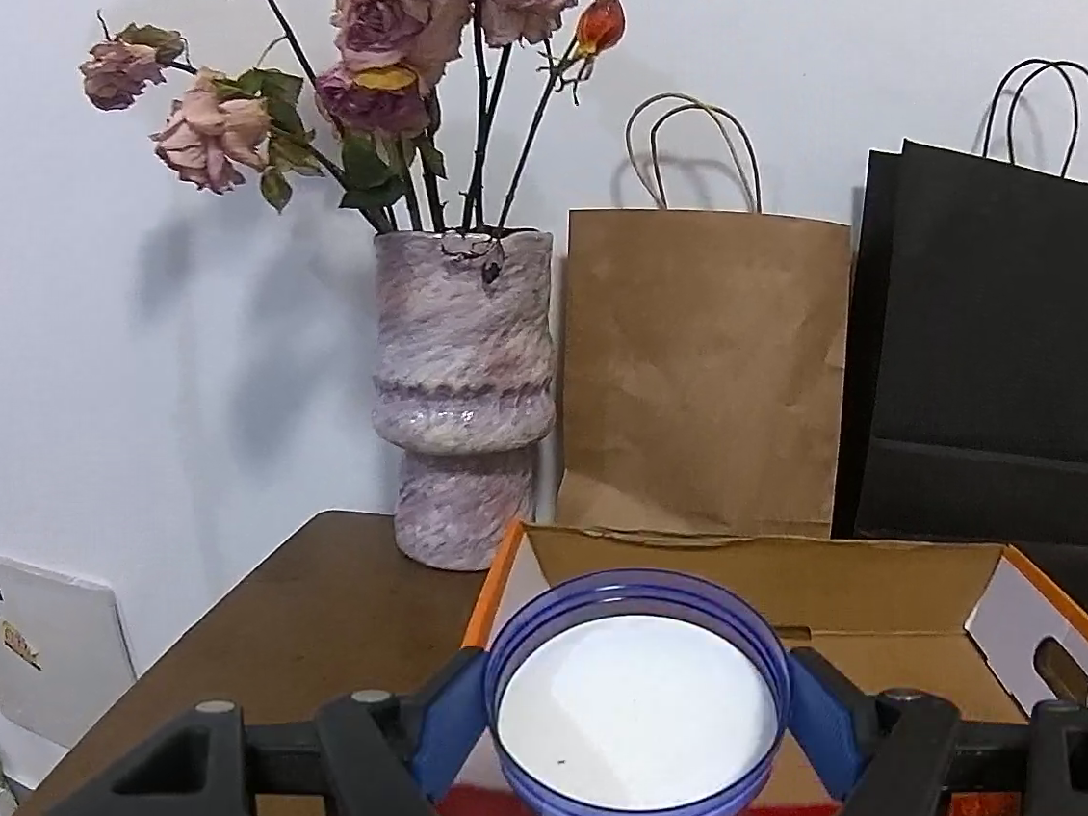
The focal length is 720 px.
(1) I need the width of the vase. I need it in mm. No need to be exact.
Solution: roughly 126 millimetres
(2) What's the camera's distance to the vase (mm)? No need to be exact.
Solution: roughly 447 millimetres
